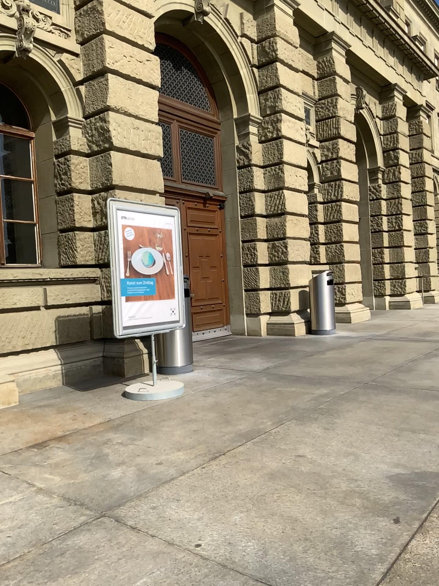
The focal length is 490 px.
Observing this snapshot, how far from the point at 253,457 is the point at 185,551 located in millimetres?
1116

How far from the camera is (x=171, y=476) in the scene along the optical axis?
298 centimetres

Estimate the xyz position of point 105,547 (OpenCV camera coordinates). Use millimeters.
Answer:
(-518, 1190, 2232)

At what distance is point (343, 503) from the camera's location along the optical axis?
2494mm

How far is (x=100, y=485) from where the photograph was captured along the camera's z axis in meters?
2.88

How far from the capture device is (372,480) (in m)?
2.72

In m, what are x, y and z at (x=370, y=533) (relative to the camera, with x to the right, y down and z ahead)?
(0.69, 1.11, 2.21)

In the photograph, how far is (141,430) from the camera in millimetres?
3924

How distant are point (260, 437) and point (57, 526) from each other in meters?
1.62

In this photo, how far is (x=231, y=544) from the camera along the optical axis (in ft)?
7.17

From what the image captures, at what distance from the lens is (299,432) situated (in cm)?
362

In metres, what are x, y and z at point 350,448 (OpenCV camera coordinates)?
(0.86, 1.07, 3.21)

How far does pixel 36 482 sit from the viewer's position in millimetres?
2924

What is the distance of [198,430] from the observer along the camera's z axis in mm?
3855
